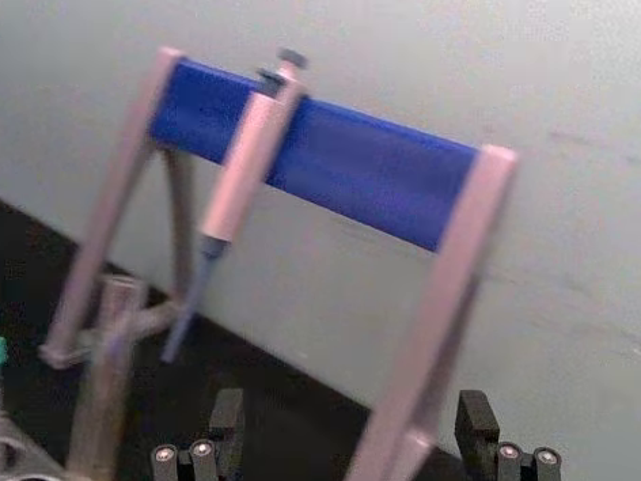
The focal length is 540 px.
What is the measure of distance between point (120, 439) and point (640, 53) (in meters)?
0.46

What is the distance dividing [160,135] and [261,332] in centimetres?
23.5

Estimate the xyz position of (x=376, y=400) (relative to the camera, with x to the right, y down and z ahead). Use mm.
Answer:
(54, 152, 511)

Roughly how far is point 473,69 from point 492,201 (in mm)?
160

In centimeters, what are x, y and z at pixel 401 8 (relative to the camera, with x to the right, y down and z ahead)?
(6.7, -19.2, 43.9)

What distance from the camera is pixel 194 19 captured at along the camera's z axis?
544 mm

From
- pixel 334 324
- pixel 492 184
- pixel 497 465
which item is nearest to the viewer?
pixel 497 465

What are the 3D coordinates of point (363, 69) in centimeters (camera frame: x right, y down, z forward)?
(3.7, -14.9, 46.4)

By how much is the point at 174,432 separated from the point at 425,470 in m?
0.21

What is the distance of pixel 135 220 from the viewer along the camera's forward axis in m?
0.63

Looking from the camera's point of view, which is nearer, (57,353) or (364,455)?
(364,455)

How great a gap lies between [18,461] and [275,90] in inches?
10.13

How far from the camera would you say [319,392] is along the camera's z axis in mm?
513

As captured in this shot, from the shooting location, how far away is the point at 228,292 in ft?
1.88

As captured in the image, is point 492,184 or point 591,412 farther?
point 591,412

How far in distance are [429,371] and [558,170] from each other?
7.55 inches

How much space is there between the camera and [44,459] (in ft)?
0.89

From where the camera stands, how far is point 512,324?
1.435ft

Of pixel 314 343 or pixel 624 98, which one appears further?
pixel 314 343

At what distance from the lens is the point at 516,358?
0.44 metres

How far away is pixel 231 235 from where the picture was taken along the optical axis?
0.37 m

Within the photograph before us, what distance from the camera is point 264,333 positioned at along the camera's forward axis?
1.836 ft

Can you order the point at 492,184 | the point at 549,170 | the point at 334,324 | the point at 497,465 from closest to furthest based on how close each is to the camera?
the point at 497,465 < the point at 492,184 < the point at 549,170 < the point at 334,324
